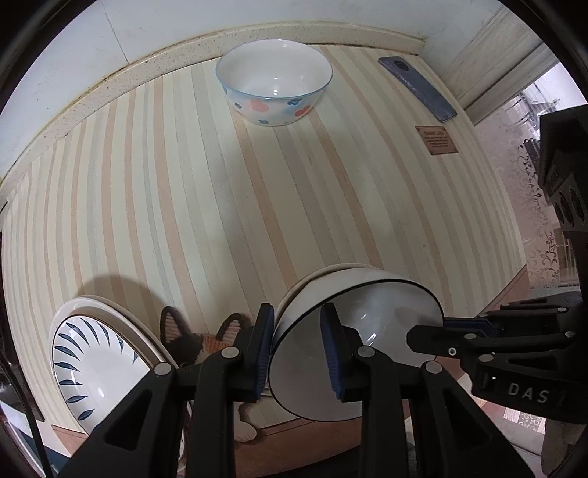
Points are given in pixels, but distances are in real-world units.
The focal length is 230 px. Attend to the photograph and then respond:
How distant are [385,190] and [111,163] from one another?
0.333 meters

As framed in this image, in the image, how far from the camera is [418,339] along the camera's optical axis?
0.131 metres

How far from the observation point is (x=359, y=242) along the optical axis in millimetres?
216

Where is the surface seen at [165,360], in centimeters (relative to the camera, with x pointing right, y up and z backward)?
(-10.6, -8.9, -14.3)

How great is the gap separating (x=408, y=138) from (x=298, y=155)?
158mm

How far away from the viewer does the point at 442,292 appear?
0.730 ft

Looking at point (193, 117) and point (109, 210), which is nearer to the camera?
point (109, 210)

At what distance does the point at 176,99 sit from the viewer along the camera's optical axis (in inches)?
8.41

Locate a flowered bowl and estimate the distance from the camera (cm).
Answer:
(273,86), 22.8 cm

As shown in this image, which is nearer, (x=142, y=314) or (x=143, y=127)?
(x=142, y=314)

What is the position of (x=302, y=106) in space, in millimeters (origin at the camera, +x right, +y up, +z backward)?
(6, 139, -186)

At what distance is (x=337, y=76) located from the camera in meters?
0.247

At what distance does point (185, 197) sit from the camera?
20.1 centimetres

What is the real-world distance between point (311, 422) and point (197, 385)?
195mm

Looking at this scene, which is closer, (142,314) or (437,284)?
(142,314)

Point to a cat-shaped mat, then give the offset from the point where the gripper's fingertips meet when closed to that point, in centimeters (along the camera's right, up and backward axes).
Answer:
[198, 338], offset (-9.1, -4.8, -5.4)

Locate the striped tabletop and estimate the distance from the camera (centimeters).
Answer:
(220, 205), 20.4 centimeters

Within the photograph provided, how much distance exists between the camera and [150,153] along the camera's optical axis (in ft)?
0.660

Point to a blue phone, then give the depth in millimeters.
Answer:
(417, 88), 263 millimeters

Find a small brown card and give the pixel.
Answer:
(435, 139)

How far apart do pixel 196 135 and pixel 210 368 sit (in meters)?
0.237

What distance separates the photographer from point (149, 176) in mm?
198
